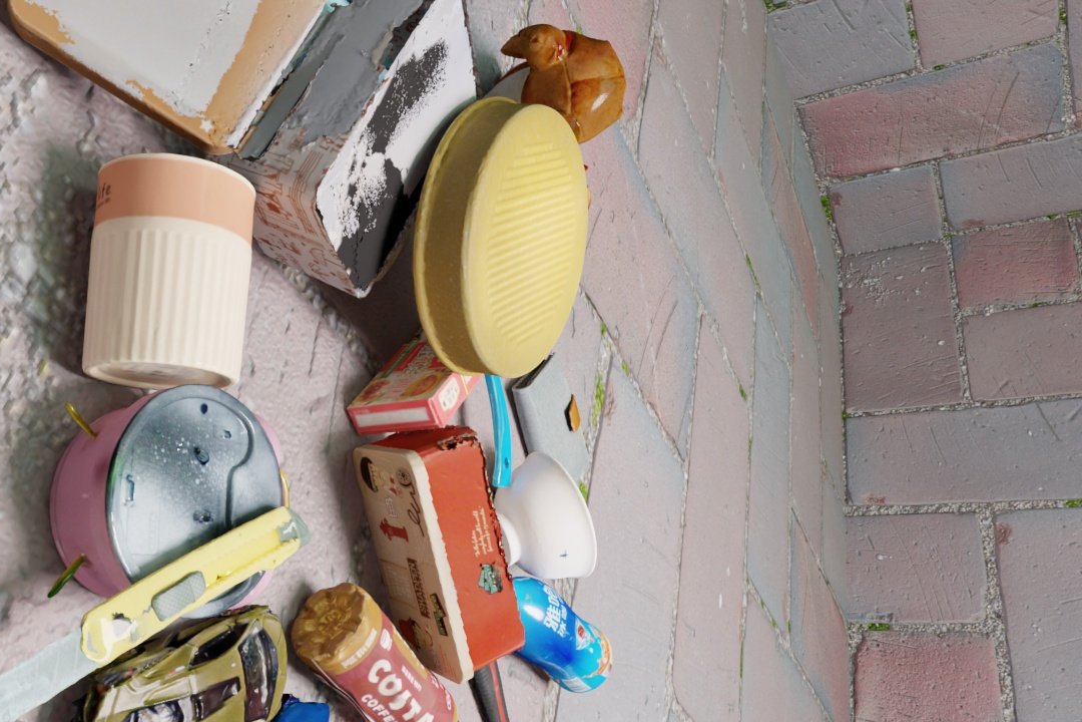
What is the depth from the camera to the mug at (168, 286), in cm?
49.8
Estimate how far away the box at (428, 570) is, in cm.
66.2
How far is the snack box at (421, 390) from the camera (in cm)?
70.8
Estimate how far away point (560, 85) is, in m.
0.81
